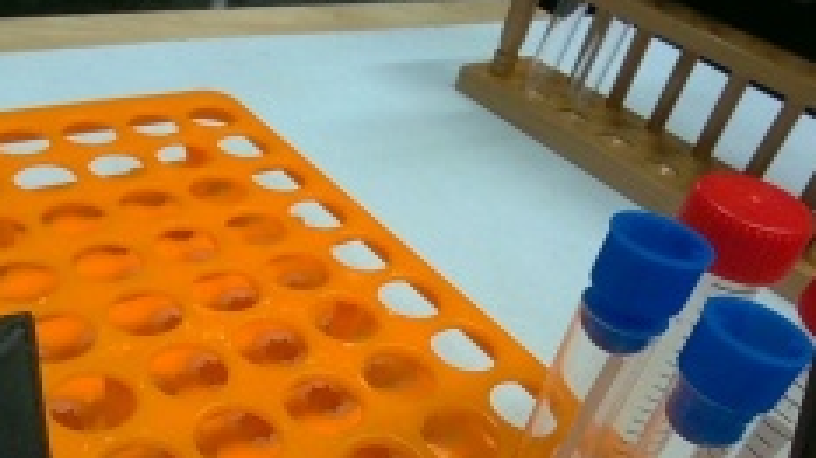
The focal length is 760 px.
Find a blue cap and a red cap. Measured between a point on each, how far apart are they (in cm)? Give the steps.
Blue cap: pixel (747, 354), depth ≈ 10.6 cm
Red cap: pixel (758, 222), depth ≈ 12.3 cm
Difference across the image ≈ 2.3 cm
Depth difference = 12.3 - 10.6 = 1.7 cm
Total distance = sqrt(difference across the image^2 + depth difference^2) = sqrt(2.3^2 + 1.7^2) = 2.9 cm
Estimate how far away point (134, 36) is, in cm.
48.6
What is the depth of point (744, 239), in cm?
12.4
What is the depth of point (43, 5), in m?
1.988
